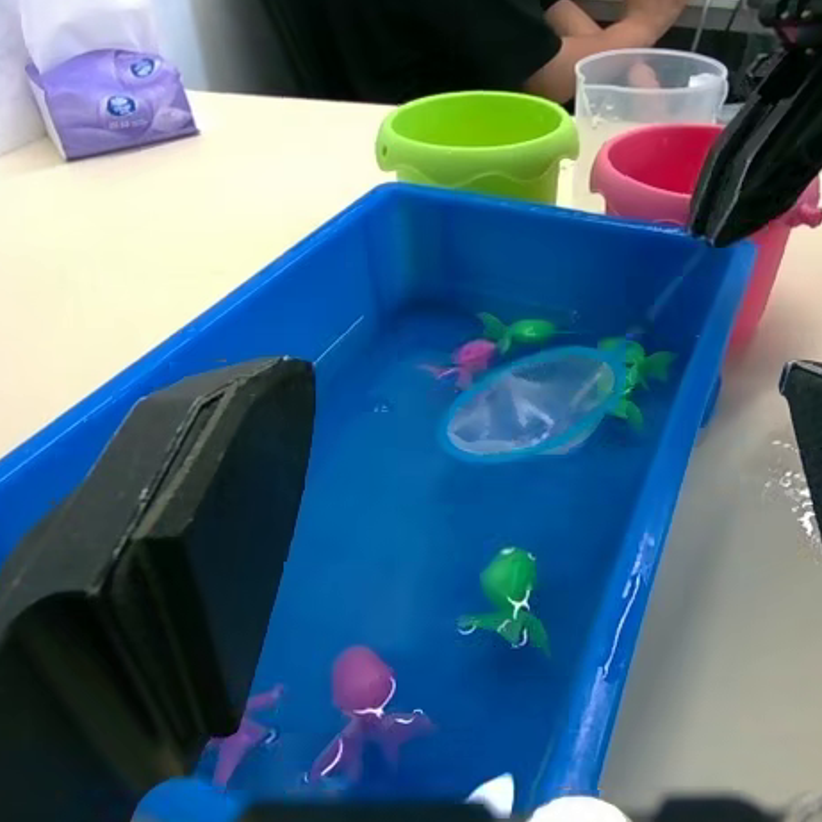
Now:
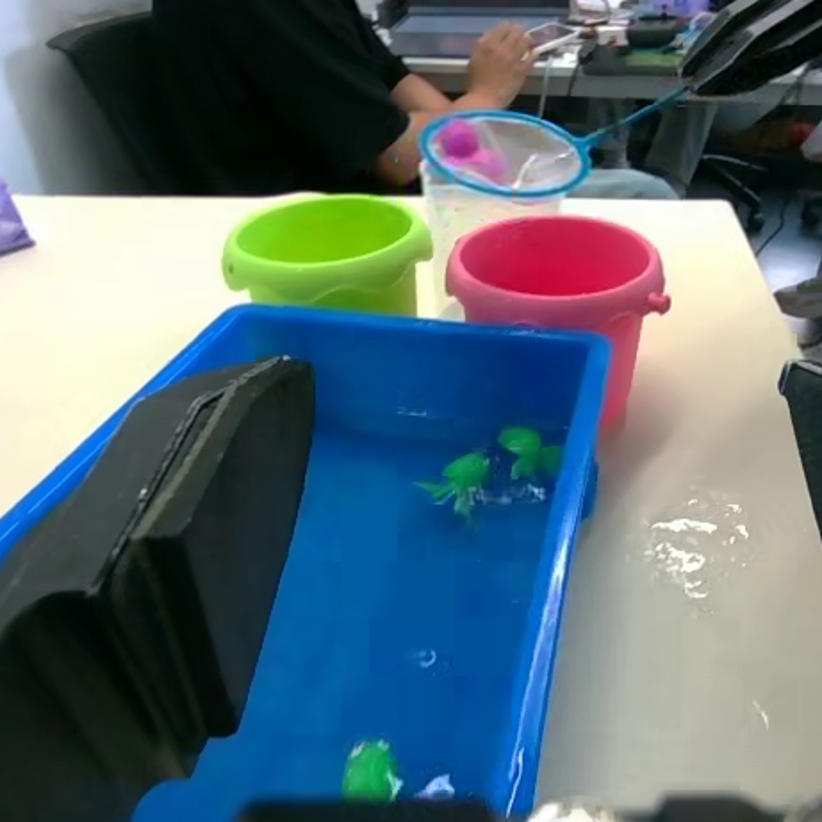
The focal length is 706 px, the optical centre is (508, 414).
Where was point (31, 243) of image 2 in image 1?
[196, 132]
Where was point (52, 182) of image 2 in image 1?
[217, 81]
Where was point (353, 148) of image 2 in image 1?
[505, 67]
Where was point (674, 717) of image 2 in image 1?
[774, 617]
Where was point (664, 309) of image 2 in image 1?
[815, 222]
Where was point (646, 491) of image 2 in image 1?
[769, 409]
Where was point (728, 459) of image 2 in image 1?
out of view
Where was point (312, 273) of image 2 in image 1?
[461, 157]
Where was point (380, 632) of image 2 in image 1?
[492, 495]
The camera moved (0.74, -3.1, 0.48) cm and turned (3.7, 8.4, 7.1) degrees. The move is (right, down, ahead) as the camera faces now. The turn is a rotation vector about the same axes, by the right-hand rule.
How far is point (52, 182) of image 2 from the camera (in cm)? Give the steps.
Match in image 1: (217, 81)
Lens distortion: small
Without the rotation = (217, 81) rotated by (-3.7, -8.4, -7.1) degrees = (58, 158)
Shift in y = 158 - 182 = -24 px
Pixels from centre = 158 - 414 = -256 px
Depth = (focal length × move down - pixels from centre × move ahead) / shift = (706 × (-3.1) - (-256) × 0.48) / (-24) = (-2188.6 - (-122.88)) / (-24) = -2065.72 / (-24) = 86.1 cm
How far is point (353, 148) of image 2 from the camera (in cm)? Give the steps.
Match in image 1: (505, 67)
Lens distortion: small
Without the rotation = (505, 67) rotated by (-3.7, -8.4, -7.1) degrees = (363, 126)
Shift in y = 126 - 148 = -22 px
Pixels from centre = 126 - 414 = -288 px
Depth = (focal length × move down - pixels from centre × move ahead) / shift = (706 × (-3.1) - (-288) × 0.48) / (-22) = (-2188.6 - (-138.24)) / (-22) = -2050.36 / (-22) = 93.2 cm
